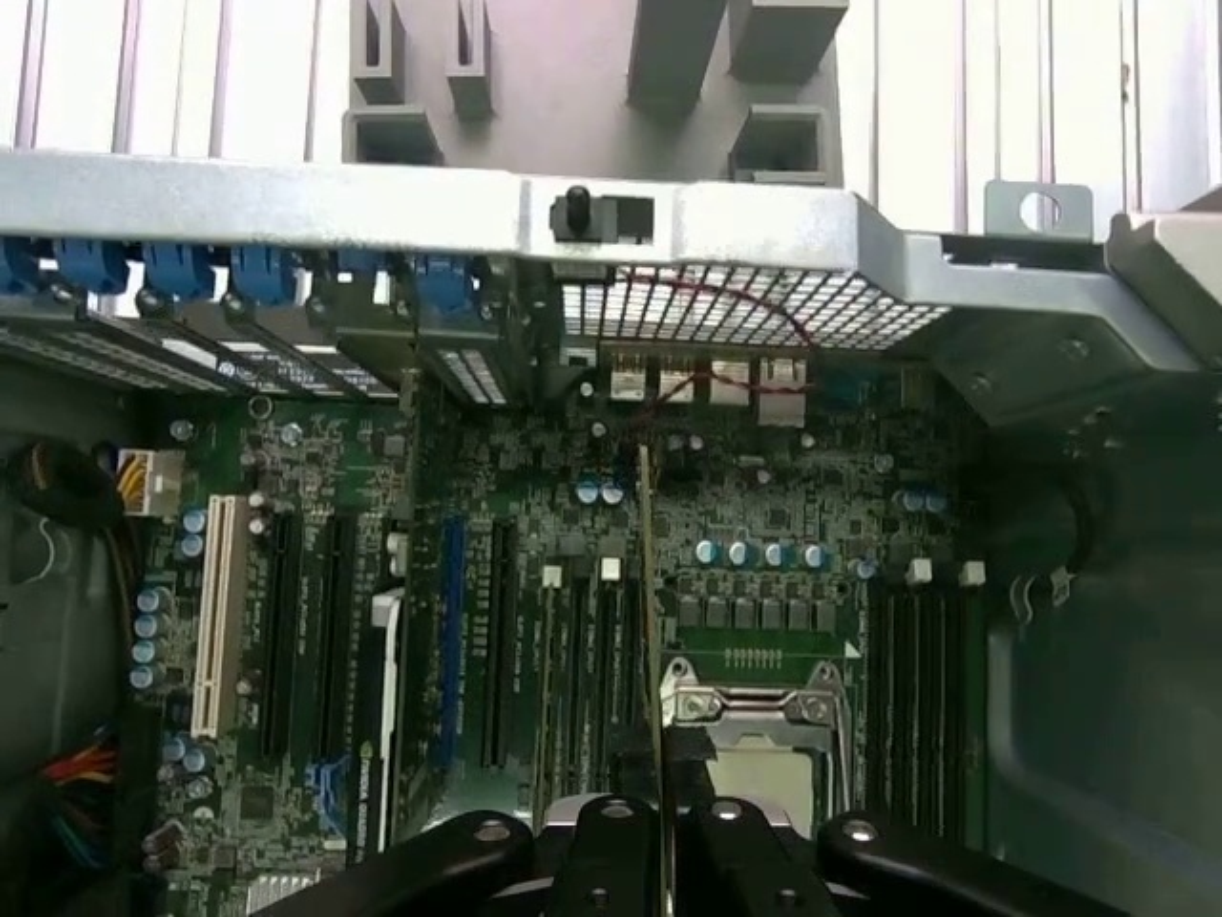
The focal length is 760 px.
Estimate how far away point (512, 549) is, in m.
0.282
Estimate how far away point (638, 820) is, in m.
0.112
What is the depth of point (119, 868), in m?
0.248
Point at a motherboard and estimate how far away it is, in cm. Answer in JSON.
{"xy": [401, 600], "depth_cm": 22.2}
